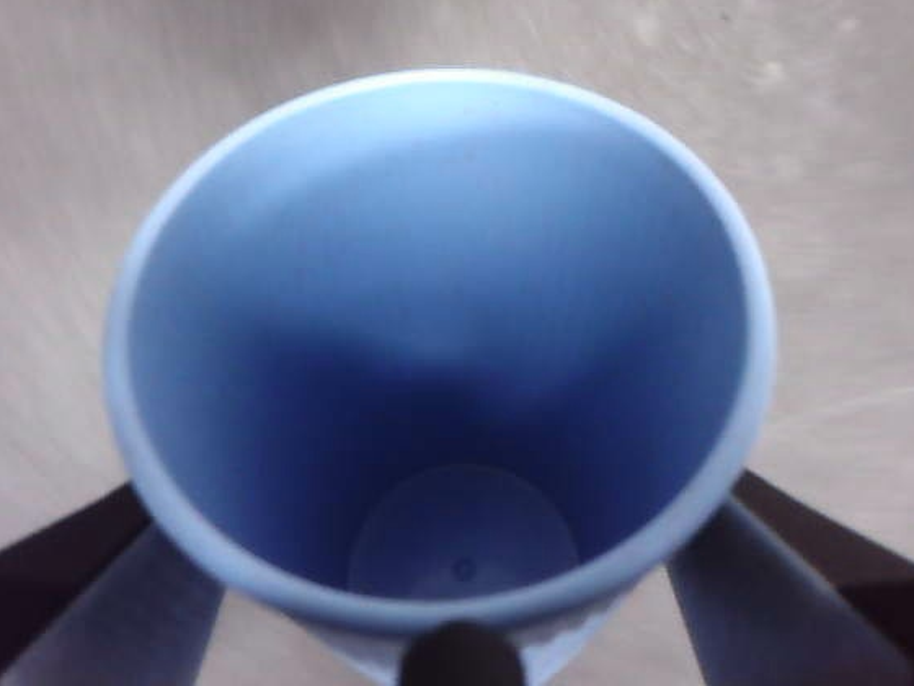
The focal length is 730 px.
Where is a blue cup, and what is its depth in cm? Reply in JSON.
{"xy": [439, 358], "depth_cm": 14.2}
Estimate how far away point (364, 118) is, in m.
0.10
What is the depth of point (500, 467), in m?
0.16
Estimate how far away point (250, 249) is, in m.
0.10
